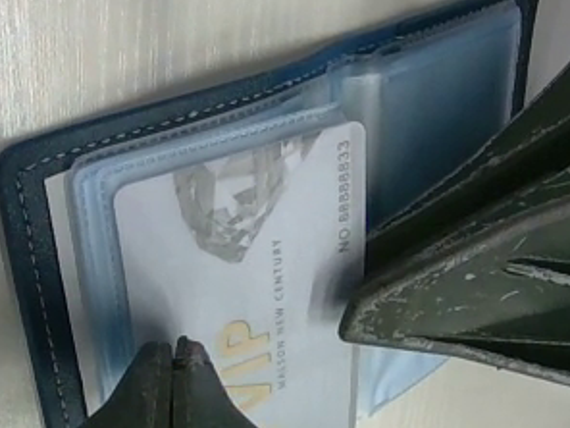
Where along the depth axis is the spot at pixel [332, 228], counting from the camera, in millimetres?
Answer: Roughly 158 millimetres
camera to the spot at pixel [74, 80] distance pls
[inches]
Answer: Roughly 5 inches
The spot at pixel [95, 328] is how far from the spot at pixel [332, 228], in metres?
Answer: Roughly 0.05 metres
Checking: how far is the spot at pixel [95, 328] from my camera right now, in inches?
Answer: Roughly 5 inches
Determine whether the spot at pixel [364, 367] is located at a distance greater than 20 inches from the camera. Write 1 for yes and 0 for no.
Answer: 0
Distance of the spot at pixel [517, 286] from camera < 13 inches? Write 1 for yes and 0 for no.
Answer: 1
